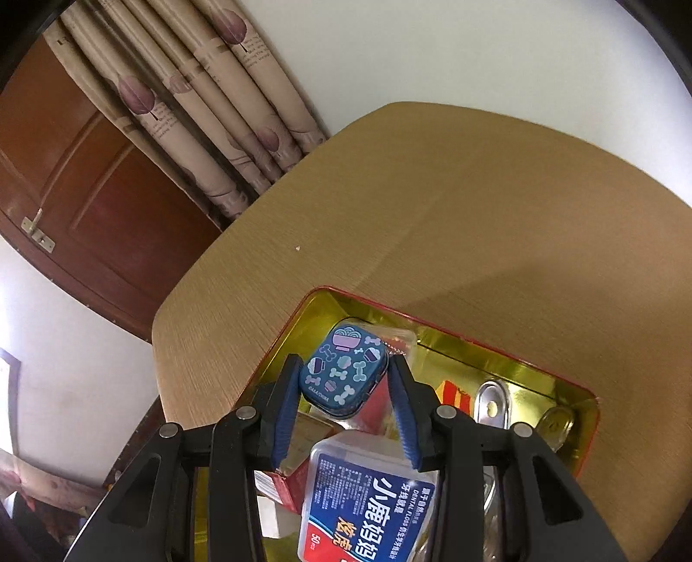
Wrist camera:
What's the distance from my viewpoint to point 499,324 in cm?
=> 16.4
Is point 541,269 at less than 10 centimetres from the camera?
=> No.
How much distance lies between point 541,352 and point 150,394, point to point in cm?
=> 165.5
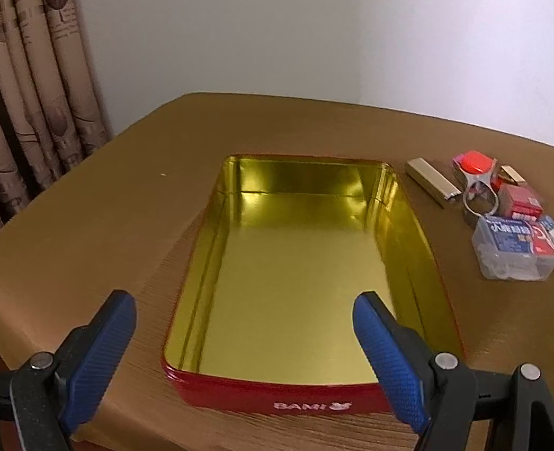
What's the distance from my viewpoint to point 72,180 in cm?
=> 42.7
Is point 339,61 at less than 100 centimetres from the camera?
=> Yes.
How much distance lies between point 283,319 and point 223,254, point to point in cm?
=> 9.3
